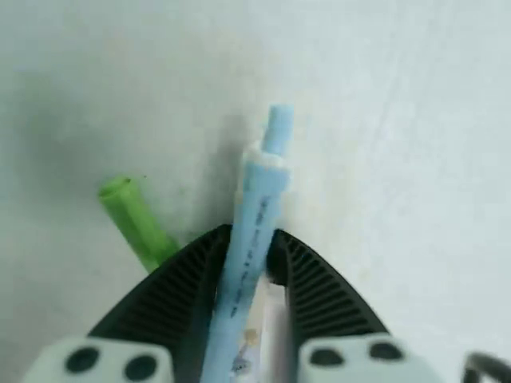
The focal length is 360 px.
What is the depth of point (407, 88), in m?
0.116
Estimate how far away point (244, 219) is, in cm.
11.2
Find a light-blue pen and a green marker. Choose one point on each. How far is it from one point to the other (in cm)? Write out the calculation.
Light-blue pen: pixel (263, 184), depth ≈ 10.8 cm
Green marker: pixel (132, 219), depth ≈ 12.3 cm
Difference across the image ≈ 4.6 cm
Depth difference = 12.3 − 10.8 = 1.5 cm
Total distance = √(difference across the image² + depth difference²) = √(4.6² + 1.5²) = 4.8 cm
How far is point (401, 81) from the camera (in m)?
0.115
